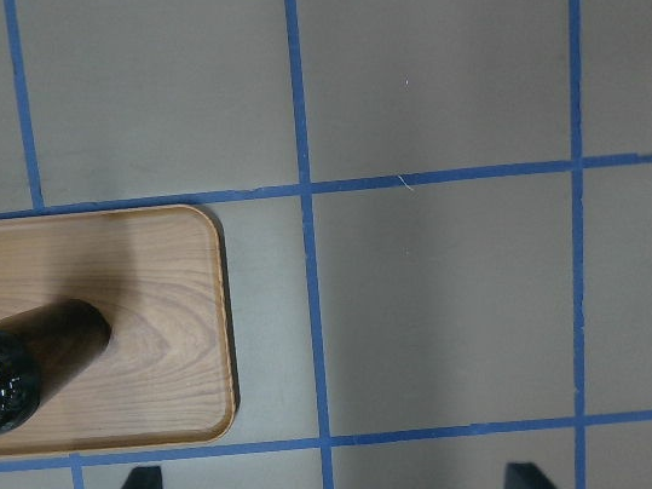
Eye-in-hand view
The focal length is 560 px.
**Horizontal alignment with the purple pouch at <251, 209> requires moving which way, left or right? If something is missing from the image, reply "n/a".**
n/a

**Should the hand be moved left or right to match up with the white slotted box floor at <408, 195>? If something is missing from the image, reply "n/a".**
n/a

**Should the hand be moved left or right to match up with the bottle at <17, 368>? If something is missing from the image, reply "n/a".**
left

